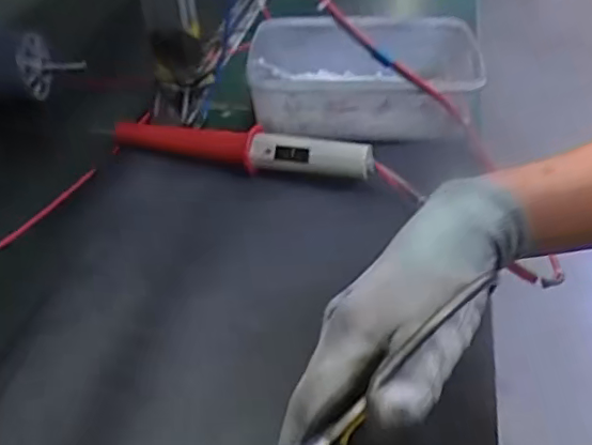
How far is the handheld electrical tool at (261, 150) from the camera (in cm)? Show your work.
Edges: (115, 137), (373, 157)
Real size across the line of sight ≈ 23.8 cm
Size in pixels = √((373 − 115)² + (157 − 137)²) = 259 px
Focal length ≈ 620 px
Distance from the camera = focal length × real size / size in pixels = 620 × 23.8 / 259 = 57.0 cm
